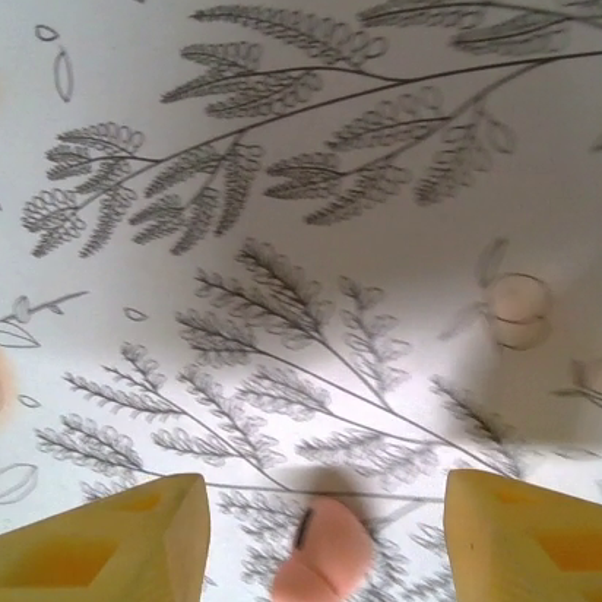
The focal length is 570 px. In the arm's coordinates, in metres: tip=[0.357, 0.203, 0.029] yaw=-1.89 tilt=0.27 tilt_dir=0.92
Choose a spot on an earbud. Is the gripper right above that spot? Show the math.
Earbud: pixel (319, 566)
Going straight down, the gripper lands at: (347, 437)
Error right in the image ≈ -0.004 m
Error up in the image ≈ -0.021 m
Image right, in the arm's axes = (cos(yaw), sin(yaw)) = (cos(-1.89), sin(-1.89)) = (-0.314, -0.949)
Image up, in the arm's axes = (-sin(yaw), cos(yaw)) = (0.949, -0.314)
Move = error right × image right + error up × image up = -0.004 × (-0.314, -0.949) + (-0.021) × (0.949, -0.314) = (-0.019, 0.010) m
Target = tip + move = (0.357, 0.203) + (-0.019, 0.010) = (0.338, 0.213) m
Length of the move = √((-0.019)² + 0.010²) = 0.021 m
Lined up (within 0.02 m)? 0.021 ≥ 0.02, so no
